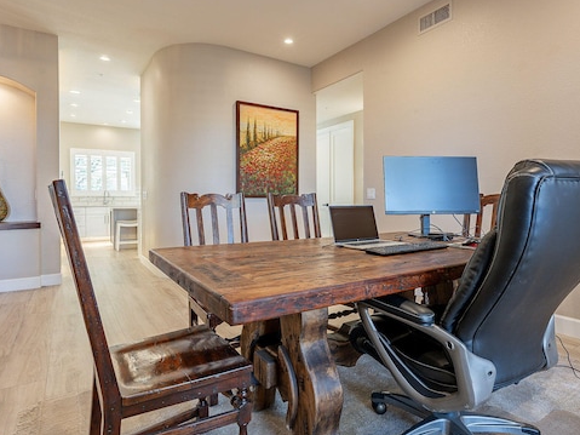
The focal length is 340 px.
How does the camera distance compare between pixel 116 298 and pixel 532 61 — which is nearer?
pixel 532 61

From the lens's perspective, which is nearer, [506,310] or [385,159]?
[506,310]

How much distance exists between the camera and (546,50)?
8.14 feet

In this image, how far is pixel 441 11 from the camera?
10.4ft

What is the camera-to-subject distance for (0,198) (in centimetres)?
388

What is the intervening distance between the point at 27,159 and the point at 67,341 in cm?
276

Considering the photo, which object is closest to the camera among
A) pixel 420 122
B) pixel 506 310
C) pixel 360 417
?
pixel 506 310

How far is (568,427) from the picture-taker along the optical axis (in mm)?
1512

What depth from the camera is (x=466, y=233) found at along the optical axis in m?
2.45

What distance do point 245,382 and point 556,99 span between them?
2862 millimetres

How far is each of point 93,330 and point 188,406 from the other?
1007 millimetres

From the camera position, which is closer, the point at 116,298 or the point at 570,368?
the point at 570,368

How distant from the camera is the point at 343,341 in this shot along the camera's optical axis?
164 cm

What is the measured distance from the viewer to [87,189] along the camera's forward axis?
872 centimetres

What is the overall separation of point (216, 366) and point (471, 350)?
0.80 meters

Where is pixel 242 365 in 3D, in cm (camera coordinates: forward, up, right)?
(117, -49, -16)

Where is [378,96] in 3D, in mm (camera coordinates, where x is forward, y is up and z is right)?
(3921, 1423, 1040)

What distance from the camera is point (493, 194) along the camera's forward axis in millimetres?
2761

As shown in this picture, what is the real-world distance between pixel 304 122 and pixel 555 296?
4320 millimetres

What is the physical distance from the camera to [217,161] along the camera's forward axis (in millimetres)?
4369

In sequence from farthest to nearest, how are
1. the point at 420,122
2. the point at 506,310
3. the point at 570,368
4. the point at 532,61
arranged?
1. the point at 420,122
2. the point at 532,61
3. the point at 570,368
4. the point at 506,310

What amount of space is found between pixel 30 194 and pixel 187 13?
2817mm

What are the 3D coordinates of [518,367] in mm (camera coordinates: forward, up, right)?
(1116, -487, 747)
